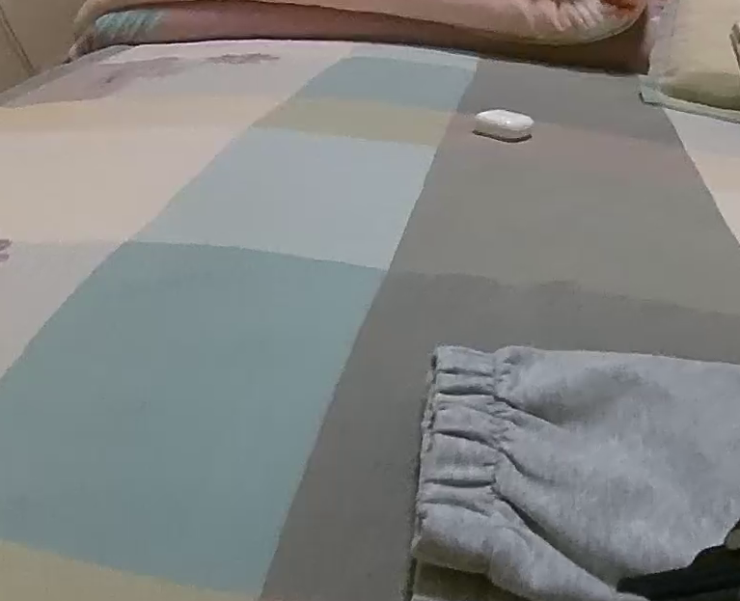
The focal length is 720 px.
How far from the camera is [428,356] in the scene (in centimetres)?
34.4

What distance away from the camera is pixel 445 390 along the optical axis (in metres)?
0.273

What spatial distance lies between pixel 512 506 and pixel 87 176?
1.577 feet

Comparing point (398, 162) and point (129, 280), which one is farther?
point (398, 162)

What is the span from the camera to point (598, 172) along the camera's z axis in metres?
0.588

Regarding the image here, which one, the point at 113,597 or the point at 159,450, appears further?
the point at 159,450

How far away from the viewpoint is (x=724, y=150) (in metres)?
0.703

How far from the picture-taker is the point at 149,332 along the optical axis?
365 millimetres

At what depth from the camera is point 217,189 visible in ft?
1.739

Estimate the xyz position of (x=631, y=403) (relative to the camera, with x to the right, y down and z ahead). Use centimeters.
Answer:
(10.9, 4.1, 28.6)

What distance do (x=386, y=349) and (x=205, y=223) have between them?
19.1 centimetres

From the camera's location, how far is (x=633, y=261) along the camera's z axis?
440 millimetres

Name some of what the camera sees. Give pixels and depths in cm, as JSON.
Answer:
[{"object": "grey trousers", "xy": [588, 478], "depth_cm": 24.0}]

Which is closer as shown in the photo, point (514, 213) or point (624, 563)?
point (624, 563)

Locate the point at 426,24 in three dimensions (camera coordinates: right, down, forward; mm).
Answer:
(71, -419, 1030)

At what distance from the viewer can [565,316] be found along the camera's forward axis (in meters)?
0.380

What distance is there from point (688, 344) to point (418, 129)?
373mm

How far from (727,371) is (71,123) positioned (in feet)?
2.215
